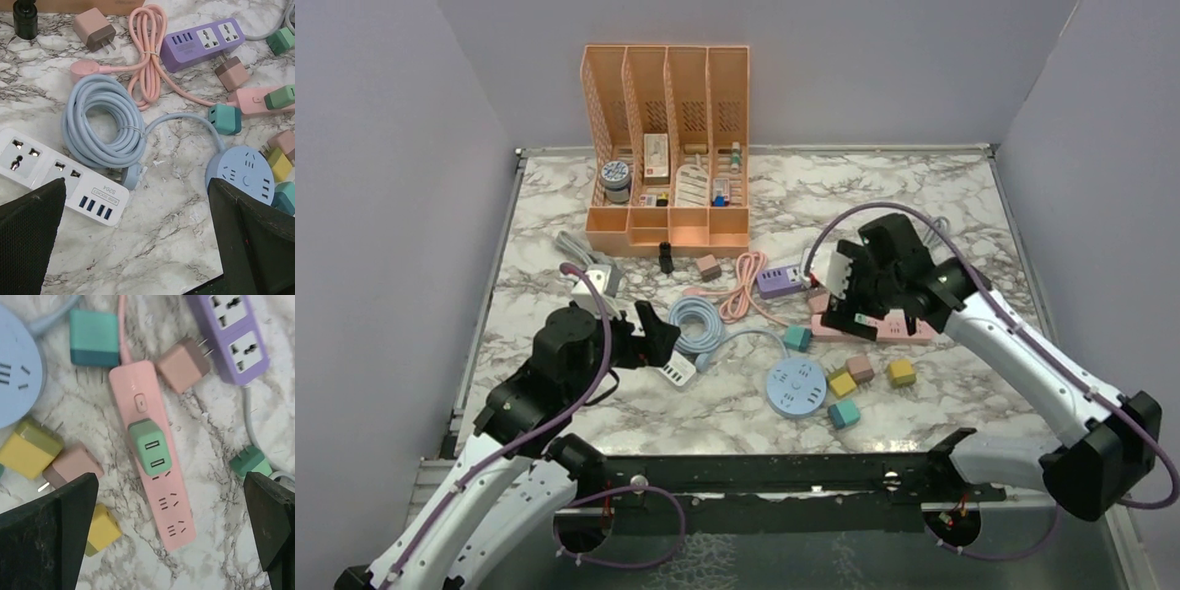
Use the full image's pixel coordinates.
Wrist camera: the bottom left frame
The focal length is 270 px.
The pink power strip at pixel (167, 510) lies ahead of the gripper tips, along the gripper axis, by 6.0 centimeters.
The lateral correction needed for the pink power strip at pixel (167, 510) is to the left.
